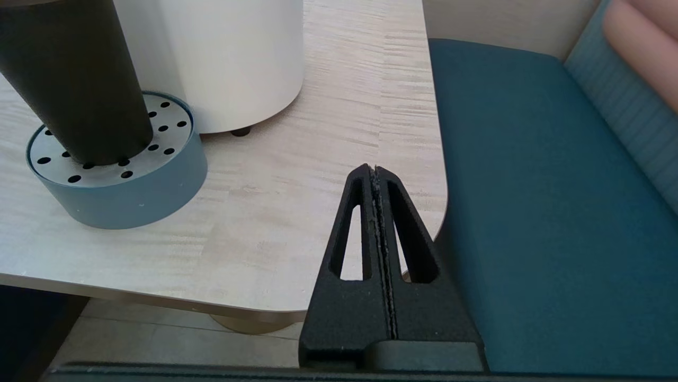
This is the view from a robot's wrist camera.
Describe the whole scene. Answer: A black two-fingered gripper points over a pale wood-patterned table with rounded corners. On the table are a white rounded object and a dark cylinder standing on a round blue-grey base with a perforated top. To the right is a padded bench with a blue seat, and a tiled floor shows below the table.
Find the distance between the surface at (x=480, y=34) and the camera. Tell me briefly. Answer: 124.0 cm.
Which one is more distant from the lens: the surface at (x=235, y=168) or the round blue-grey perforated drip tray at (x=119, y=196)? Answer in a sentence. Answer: That's the surface at (x=235, y=168).
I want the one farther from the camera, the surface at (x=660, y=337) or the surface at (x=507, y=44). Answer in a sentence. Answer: The surface at (x=507, y=44) lies farther out.
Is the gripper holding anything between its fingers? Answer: No, it's empty.
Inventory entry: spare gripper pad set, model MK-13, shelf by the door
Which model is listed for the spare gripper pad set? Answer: The listed model is MK-13.
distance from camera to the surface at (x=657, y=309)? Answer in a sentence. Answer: Its depth is about 58.7 cm.
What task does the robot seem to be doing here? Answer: The task isn't clear, but the closed gripper is over a table and may be about to handle something on it.
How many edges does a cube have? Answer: Twelve edges.
